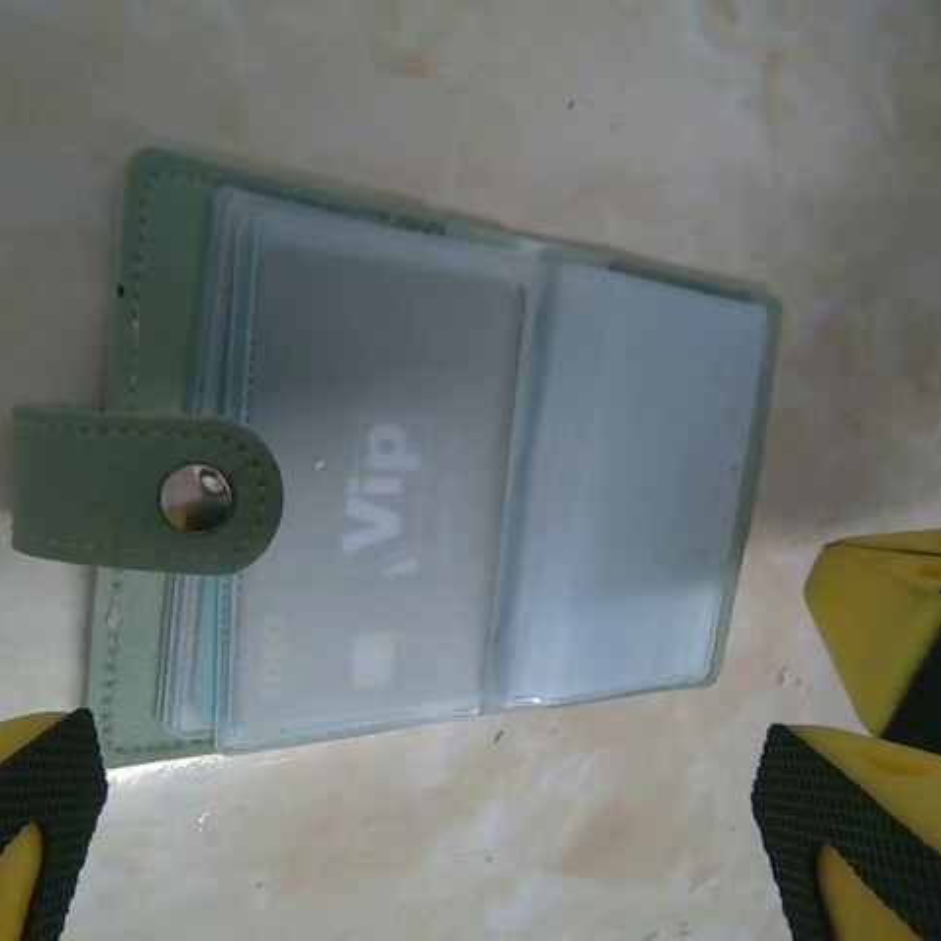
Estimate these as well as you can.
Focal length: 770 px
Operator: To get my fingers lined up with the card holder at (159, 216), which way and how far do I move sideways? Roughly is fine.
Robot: 0.04 m to the left
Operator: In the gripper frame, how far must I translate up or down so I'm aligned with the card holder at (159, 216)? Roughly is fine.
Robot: 0.06 m up
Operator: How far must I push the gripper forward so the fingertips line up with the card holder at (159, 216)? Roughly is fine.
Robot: 0.06 m
